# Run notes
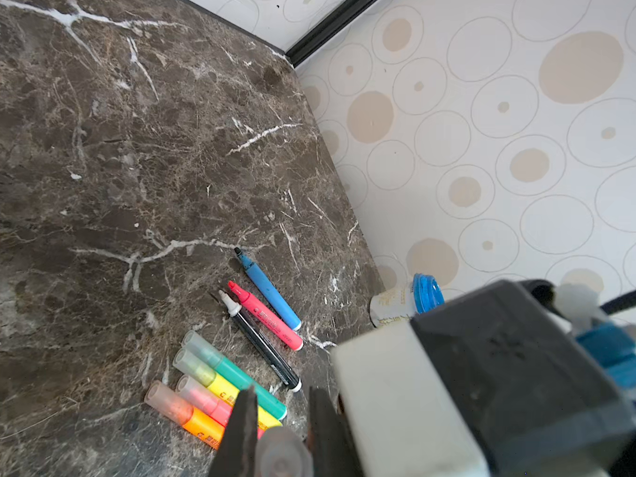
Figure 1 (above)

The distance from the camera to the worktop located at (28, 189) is 19.5 cm.
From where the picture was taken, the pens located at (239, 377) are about 28.3 cm away.
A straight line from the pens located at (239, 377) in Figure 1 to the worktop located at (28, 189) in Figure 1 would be 21.5 cm long.
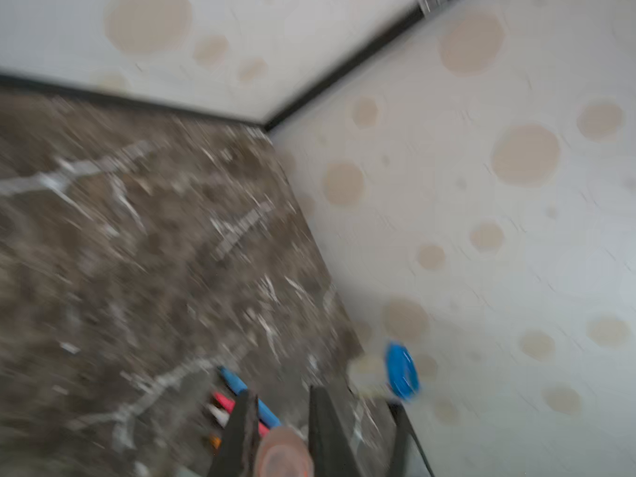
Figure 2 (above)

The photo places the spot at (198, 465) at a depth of 8.2 cm.
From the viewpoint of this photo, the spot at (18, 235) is 24.2 cm away.
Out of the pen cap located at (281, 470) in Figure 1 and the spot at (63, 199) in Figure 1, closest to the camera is the pen cap located at (281, 470) in Figure 1.
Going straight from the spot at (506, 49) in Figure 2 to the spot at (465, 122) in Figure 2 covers 13.1 cm.
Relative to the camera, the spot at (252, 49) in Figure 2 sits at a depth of 49.6 cm.
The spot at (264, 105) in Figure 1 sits 52.0 cm from the camera.
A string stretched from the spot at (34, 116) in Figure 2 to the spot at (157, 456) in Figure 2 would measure 33.5 cm.
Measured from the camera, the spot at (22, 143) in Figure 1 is 19.9 cm away.
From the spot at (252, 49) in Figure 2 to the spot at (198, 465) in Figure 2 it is 54.4 cm.
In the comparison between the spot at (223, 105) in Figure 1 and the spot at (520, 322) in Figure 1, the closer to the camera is the spot at (520, 322) in Figure 1.
